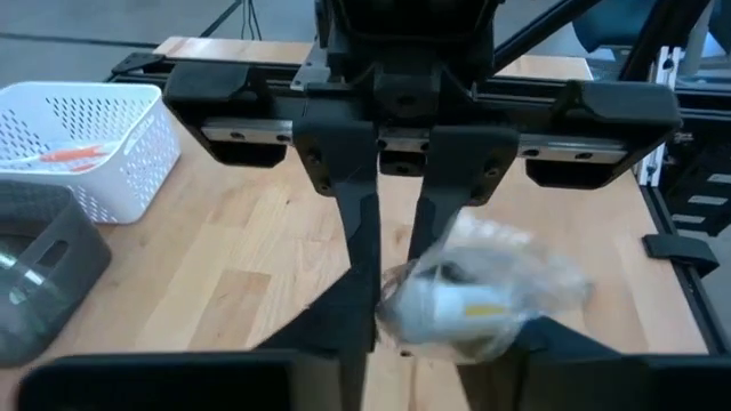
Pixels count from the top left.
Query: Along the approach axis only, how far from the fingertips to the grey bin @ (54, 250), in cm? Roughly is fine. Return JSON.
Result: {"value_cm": 17}
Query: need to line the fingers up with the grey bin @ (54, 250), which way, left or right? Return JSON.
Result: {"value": "left"}
